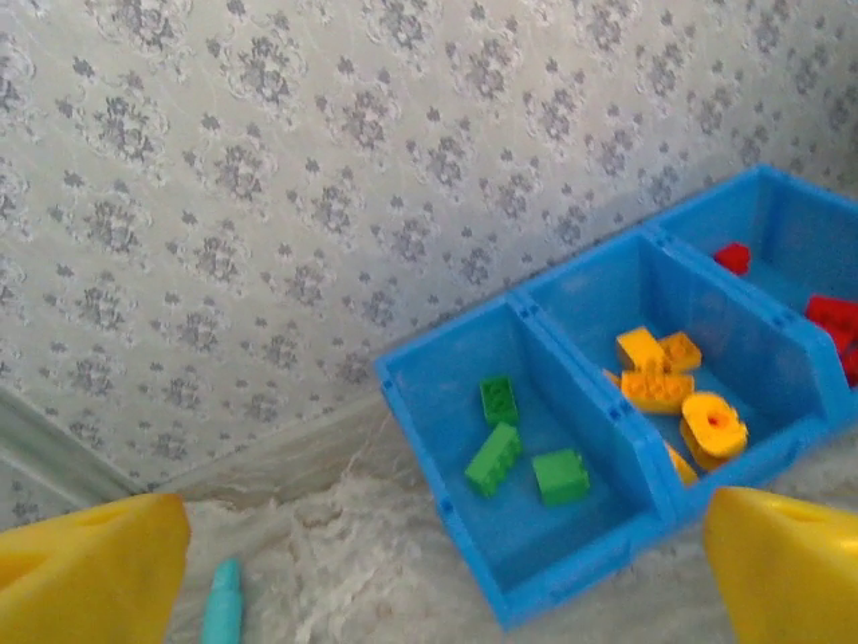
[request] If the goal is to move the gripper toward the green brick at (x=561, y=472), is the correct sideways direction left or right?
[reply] Right.
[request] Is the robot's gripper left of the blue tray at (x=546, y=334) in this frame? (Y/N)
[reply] Y.
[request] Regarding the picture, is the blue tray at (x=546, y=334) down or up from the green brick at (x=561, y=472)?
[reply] Up.
